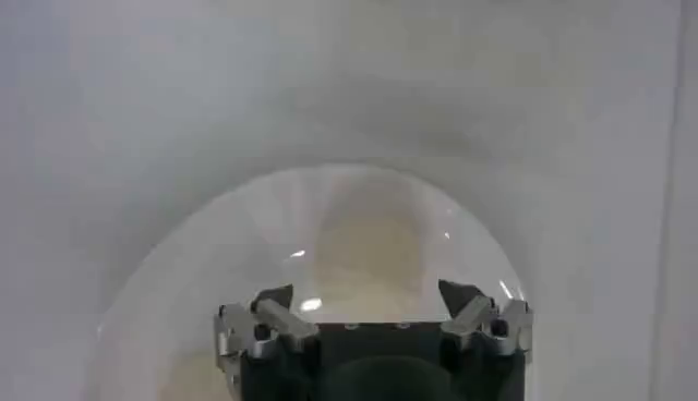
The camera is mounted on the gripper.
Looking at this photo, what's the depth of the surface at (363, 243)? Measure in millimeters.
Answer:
266 mm.
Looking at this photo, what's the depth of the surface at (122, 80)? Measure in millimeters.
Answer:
232 mm.
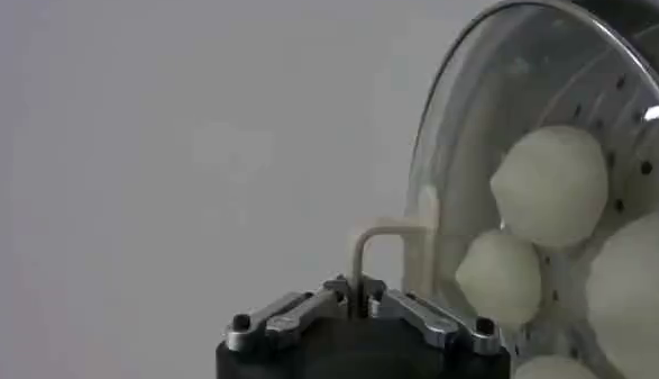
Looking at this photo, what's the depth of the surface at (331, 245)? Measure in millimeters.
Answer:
516 mm.
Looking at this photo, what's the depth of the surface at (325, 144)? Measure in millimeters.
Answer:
512 mm.
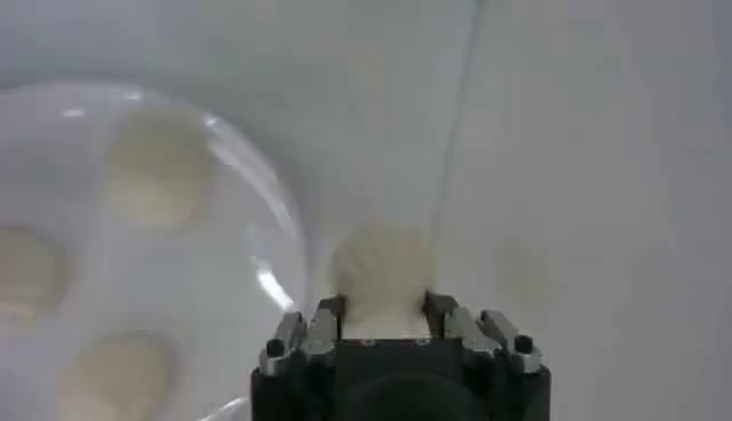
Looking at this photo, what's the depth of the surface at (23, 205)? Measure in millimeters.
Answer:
267 mm.
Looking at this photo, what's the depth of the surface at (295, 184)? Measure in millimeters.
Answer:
355 mm.
